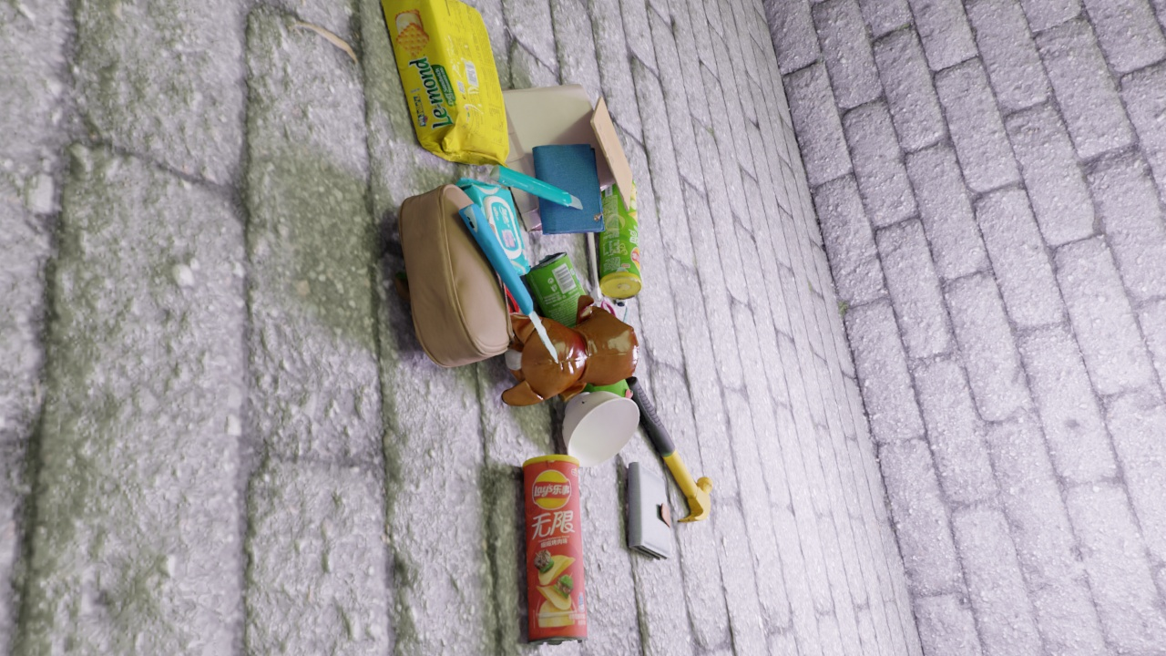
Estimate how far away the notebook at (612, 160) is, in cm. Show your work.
Opposite edges: (598, 98), (635, 209)
Real size across the view ≈ 18.5 cm
Apparent size = sqrt((635 - 598)^2 + (209 - 98)^2) = 117 px
Focal length ≈ 840 px
Depth = focal length * real size / apparent size = 840 * 18.5 / 117 = 132.8 cm
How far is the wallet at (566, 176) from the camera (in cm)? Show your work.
Opposite edges: (569, 144), (569, 234)
Real size across the view ≈ 13.3 cm
Apparent size = 234 - 144 = 90 px
Depth = focal length * real size / apparent size = 840 * 13.3 / 90 = 124.1 cm
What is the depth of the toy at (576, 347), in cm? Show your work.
Opposite edges: (501, 394), (637, 357)
Real size across the view ≈ 18.3 cm
Apparent size = sqrt((637 - 501)^2 + (394 - 357)^2) = 141 px
Depth = focal length * real size / apparent size = 840 * 18.3 / 141 = 109.0 cm
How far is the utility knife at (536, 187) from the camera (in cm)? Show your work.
Opposite edges: (491, 171), (582, 205)
Real size across the view ≈ 13.6 cm
Apparent size = sqrt((582 - 491)^2 + (205 - 171)^2) = 97 px
Depth = focal length * real size / apparent size = 840 * 13.6 / 97 = 117.8 cm
